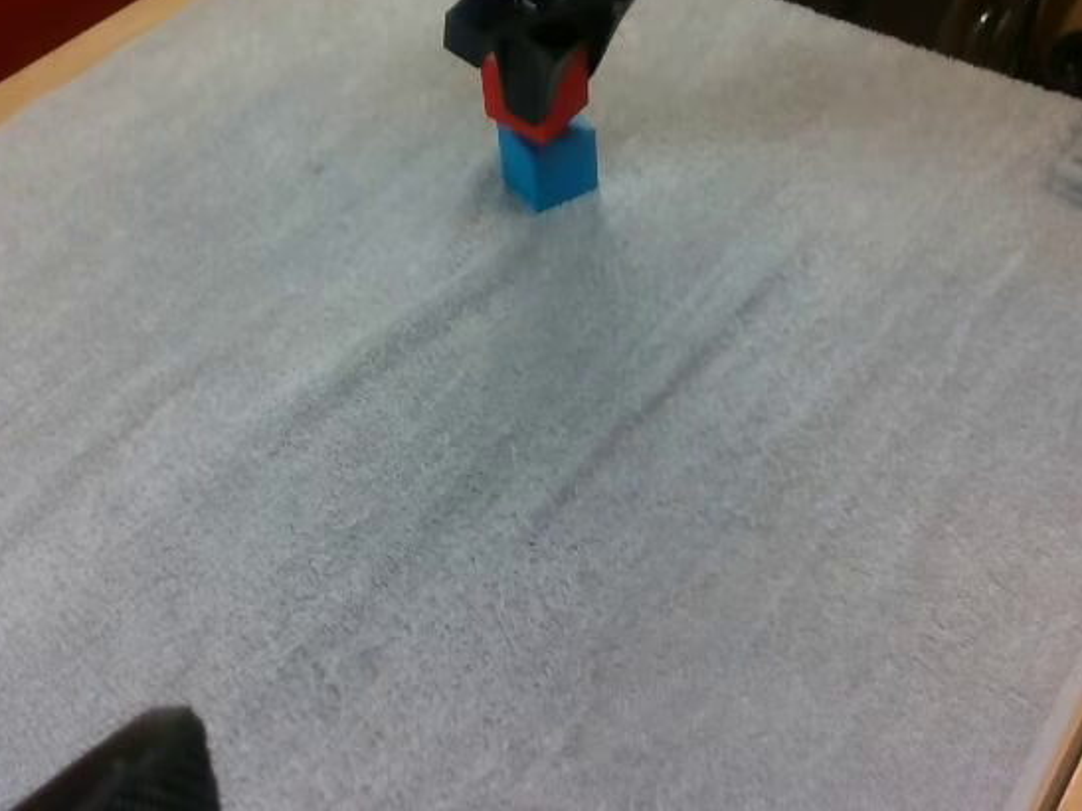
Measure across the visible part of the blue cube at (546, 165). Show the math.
Actual size ≈ 5.3 cm
Edge pixels: (504, 170), (596, 160)
Size in the image = √((596 − 504)² + (170 − 160)²) = 93 px
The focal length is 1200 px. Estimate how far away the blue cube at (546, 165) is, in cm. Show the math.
Distance from the camera = focal length × actual size / size in the image = 1200 × 5.3 / 93 = 68.4 cm
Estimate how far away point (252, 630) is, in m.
0.494
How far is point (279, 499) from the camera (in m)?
0.538
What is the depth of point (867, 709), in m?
0.459
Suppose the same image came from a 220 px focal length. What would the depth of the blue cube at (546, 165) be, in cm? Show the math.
Distance from the camera = focal length × actual size / size in the image = 220 × 5.3 / 93 = 12.5 cm
